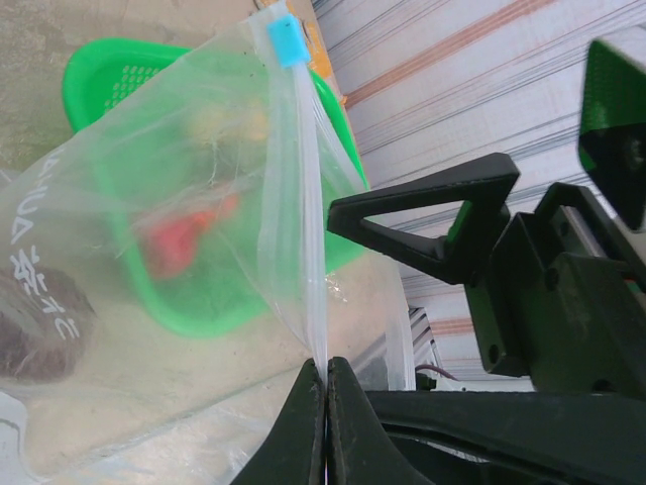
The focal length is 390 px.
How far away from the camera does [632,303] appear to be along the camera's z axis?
110 mm

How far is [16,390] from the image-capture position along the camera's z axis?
293 mm

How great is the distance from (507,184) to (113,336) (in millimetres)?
341

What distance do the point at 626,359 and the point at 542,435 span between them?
3.4 cm

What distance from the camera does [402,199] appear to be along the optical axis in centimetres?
16.3

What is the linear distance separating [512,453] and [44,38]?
0.487m

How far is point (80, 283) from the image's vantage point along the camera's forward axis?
333mm

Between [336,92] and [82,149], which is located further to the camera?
[336,92]

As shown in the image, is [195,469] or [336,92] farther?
[336,92]

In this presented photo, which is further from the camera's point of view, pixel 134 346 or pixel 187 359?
pixel 187 359

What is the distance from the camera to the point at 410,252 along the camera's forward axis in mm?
182

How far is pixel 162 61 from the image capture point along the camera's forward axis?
361 millimetres

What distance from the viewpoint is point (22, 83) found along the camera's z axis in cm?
35.3

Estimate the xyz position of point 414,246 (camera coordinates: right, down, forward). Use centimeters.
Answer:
(4.4, 0.3, 18.3)

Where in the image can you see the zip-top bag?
(151,151)

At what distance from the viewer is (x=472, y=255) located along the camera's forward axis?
179mm

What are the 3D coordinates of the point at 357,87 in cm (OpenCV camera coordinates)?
(8.2, -32.2, 82.9)

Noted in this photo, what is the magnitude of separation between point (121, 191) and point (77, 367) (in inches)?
5.98
